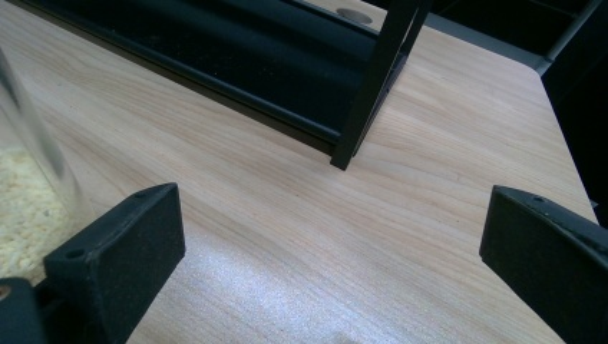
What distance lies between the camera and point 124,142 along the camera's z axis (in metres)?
0.175

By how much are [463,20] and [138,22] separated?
142.5cm

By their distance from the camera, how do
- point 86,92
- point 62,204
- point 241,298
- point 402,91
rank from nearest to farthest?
point 62,204, point 241,298, point 86,92, point 402,91

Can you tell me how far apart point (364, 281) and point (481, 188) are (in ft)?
0.434

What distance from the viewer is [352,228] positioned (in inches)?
6.75

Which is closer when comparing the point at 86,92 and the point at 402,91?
the point at 86,92

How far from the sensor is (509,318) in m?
0.155

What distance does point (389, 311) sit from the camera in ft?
0.467

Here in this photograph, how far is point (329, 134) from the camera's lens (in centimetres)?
21.0

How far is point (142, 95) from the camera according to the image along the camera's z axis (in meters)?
0.208

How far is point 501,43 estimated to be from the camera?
1242mm

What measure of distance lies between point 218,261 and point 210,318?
0.025m

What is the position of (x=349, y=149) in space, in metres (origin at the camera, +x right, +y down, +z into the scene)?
(0.028, -0.014, 0.196)

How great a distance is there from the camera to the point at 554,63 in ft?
3.639

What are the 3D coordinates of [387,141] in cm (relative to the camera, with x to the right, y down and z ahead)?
(6.5, -2.4, 24.1)

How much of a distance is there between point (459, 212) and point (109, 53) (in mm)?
275

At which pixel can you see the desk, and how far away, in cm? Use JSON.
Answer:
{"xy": [301, 237], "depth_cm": 15.9}

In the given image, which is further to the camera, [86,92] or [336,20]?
[336,20]
